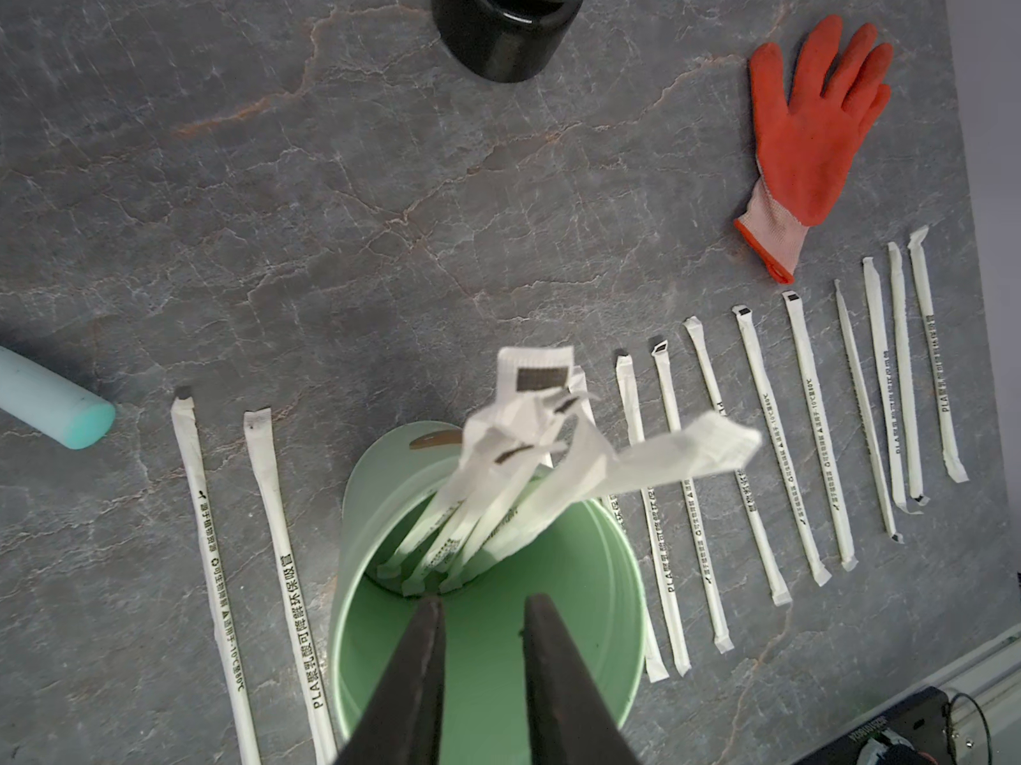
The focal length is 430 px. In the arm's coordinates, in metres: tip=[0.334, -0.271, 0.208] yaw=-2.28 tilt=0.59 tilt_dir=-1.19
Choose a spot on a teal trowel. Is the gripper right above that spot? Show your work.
Teal trowel: pixel (72, 415)
Going straight down, the gripper lands at: (389, 476)
Offset right in the image ≈ -0.152 m
Offset up in the image ≈ 0.041 m
Image right, in the arm's axes = (cos(yaw), sin(yaw)) = (cos(-2.28), sin(-2.28)) = (-0.651, -0.759)
Image up, in the arm's axes = (-sin(yaw), cos(yaw)) = (0.759, -0.651)
Move = offset right × image right + offset up × image up = -0.152 × (-0.651, -0.759) + 0.041 × (0.759, -0.651) = (0.130, 0.089) m
Target = tip + move = (0.334, -0.271) + (0.130, 0.089) = (0.464, -0.182) m
Distance to move = √(0.130² + 0.089²) = 0.158 m
Lined up (within 0.02 m)? 0.158 ≥ 0.02, so no
